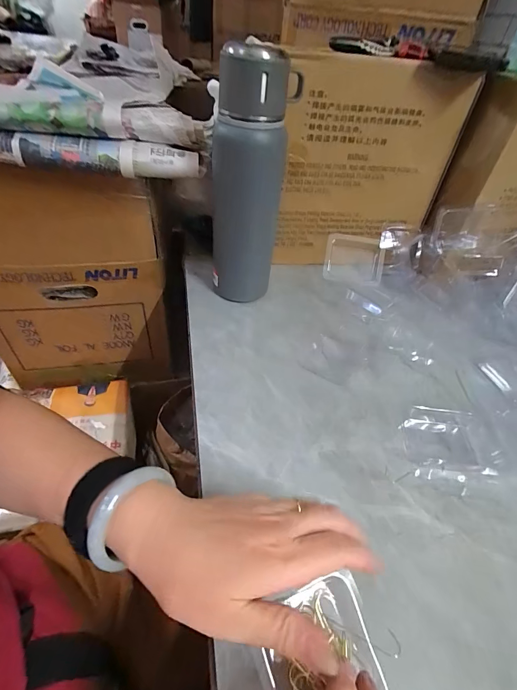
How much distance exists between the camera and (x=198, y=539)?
0.198 m

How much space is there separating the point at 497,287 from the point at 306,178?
1.005 feet

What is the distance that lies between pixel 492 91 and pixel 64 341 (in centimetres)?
76.8

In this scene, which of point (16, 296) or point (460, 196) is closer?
point (460, 196)

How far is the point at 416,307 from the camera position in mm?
522

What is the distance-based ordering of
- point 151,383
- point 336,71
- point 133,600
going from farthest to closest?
1. point 151,383
2. point 336,71
3. point 133,600

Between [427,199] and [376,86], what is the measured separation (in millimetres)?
181

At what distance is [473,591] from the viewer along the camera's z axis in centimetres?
25.6

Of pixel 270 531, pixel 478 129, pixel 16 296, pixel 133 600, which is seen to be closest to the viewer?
pixel 270 531

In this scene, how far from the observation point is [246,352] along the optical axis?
0.419 metres

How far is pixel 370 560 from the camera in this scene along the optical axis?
0.206m

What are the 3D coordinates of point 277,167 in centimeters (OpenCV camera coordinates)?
(2.0, -18.5, 35.1)

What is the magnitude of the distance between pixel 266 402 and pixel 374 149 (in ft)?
1.236

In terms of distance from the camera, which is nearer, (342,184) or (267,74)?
(267,74)

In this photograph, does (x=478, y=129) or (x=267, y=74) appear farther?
(x=478, y=129)

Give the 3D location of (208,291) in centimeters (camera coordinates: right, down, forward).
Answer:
(-7.4, -7.9, 49.8)

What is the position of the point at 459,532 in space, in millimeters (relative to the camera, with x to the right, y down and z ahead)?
(171, 159, 286)

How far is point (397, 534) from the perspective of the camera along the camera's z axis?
279mm

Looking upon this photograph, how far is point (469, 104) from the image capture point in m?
0.438

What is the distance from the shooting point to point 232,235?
0.472 m

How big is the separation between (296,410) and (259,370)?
0.067m

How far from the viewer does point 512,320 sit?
48.7cm

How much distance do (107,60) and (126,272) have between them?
1.052 meters
